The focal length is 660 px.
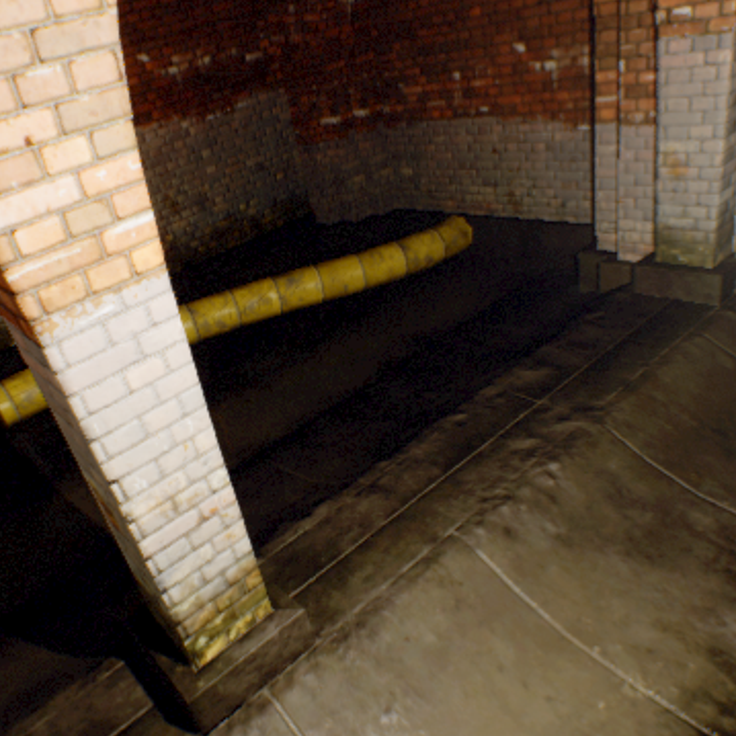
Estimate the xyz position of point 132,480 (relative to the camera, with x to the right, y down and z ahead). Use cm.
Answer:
(-85, 40, 224)

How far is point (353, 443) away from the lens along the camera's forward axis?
4.86 metres

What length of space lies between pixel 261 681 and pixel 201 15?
22.0 feet

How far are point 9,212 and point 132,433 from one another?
83cm

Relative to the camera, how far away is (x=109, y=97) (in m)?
1.82

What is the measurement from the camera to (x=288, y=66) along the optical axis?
7.71 m

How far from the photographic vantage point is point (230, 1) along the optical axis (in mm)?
7092

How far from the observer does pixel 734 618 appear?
326 centimetres

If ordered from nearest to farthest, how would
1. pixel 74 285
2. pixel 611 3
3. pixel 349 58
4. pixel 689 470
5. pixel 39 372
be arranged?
1. pixel 74 285
2. pixel 39 372
3. pixel 689 470
4. pixel 611 3
5. pixel 349 58

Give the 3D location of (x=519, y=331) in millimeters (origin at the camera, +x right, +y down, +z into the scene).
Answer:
(1267, -314, 5948)

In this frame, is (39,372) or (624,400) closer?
(39,372)

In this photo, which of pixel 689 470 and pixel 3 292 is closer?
pixel 3 292

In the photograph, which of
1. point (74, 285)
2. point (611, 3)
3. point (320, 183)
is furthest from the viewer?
point (320, 183)

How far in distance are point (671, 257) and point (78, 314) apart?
4674mm

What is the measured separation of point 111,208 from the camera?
1.93m

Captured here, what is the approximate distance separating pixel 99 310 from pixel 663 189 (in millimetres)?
4458

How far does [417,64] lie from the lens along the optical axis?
7.34m

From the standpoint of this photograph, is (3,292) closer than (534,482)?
Yes

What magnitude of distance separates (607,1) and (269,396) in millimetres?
4105

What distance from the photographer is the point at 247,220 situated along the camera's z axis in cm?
806

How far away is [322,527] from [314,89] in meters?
5.89

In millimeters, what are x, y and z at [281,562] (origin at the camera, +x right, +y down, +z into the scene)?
(-486, 1054, 3486)

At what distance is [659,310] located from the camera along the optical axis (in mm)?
5236
